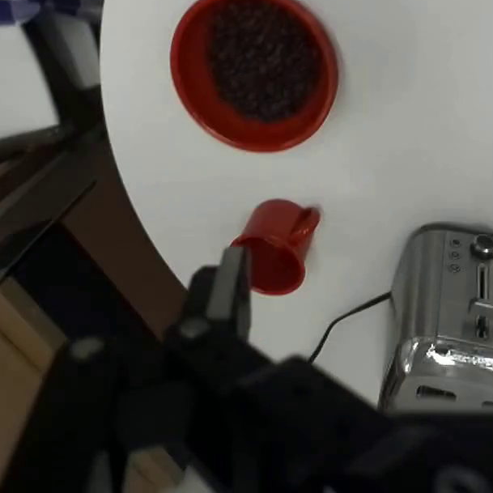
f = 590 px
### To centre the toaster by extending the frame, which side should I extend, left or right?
right

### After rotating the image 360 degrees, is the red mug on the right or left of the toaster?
left

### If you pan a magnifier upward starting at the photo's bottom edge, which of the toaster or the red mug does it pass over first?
the toaster

